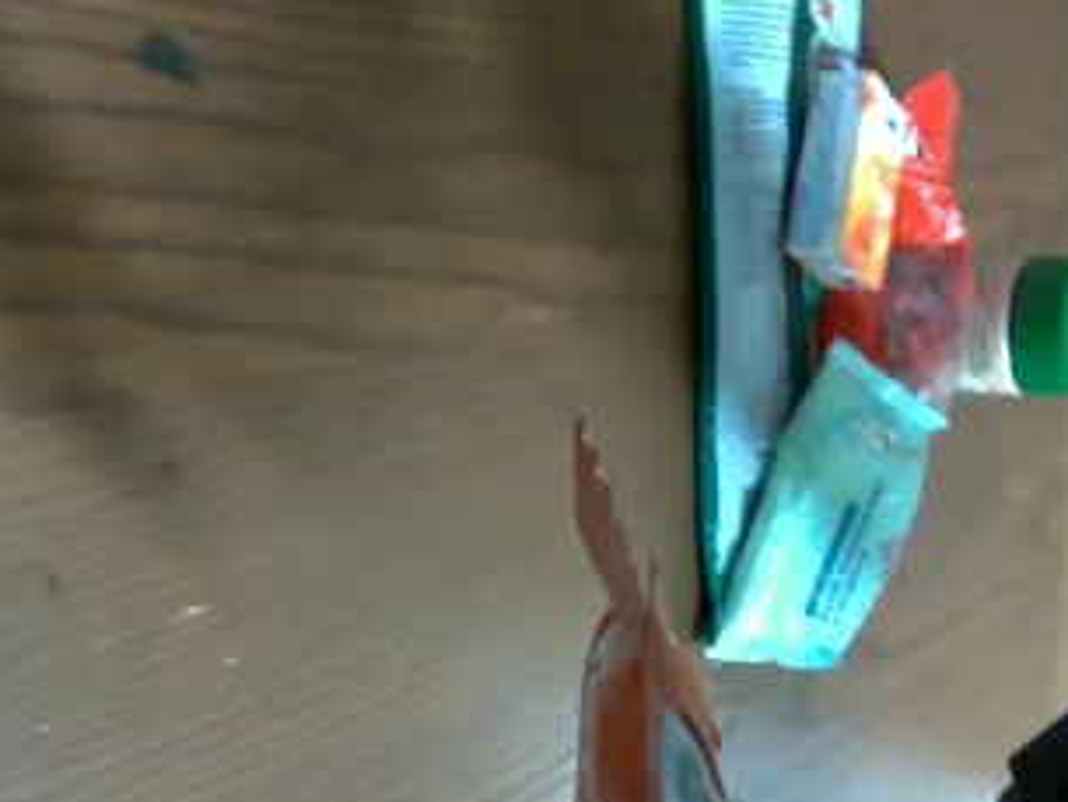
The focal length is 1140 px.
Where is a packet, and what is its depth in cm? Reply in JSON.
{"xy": [842, 499], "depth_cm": 45.0}
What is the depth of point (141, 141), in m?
0.251
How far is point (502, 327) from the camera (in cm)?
35.1
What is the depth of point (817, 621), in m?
0.463
